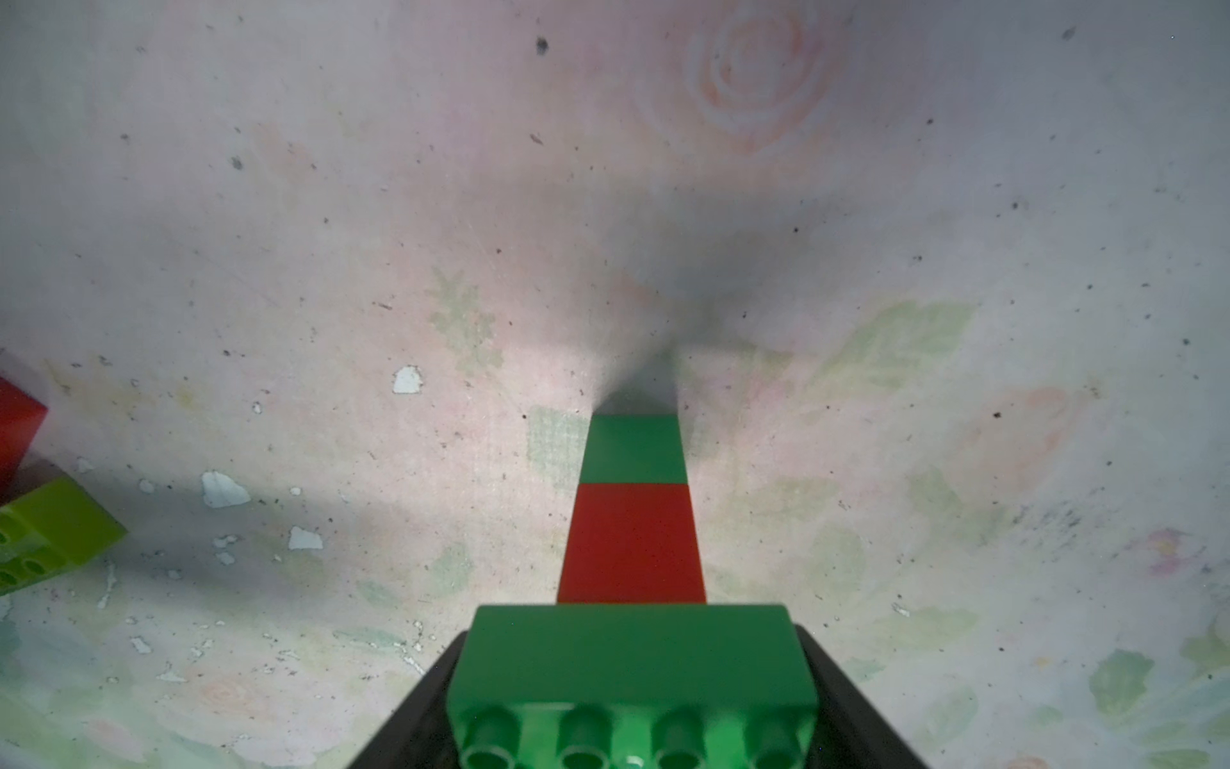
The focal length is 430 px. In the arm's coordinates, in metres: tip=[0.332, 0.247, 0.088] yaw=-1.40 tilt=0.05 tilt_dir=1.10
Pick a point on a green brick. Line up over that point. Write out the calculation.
Green brick: pixel (634, 446)
Where the gripper would land: (631, 446)
Offset right in the image ≈ 0.001 m
Offset up in the image ≈ 0.013 m
Image right, in the arm's axes = (cos(yaw), sin(yaw)) = (cos(-1.40), sin(-1.40)) = (0.170, -0.985)
Image up, in the arm's axes = (-sin(yaw), cos(yaw)) = (0.985, 0.170)
Move = offset right · image right + offset up · image up = 0.001 · (0.170, -0.985) + 0.013 · (0.985, 0.170) = (0.013, 0.001) m
New position = tip + move = (0.332, 0.247) + (0.013, 0.001) = (0.345, 0.248) m
Length of the move = √(0.013² + 0.001²) = 0.013 m
Lined up before moving (within 0.02 m)? 0.013 < 0.02, so yes
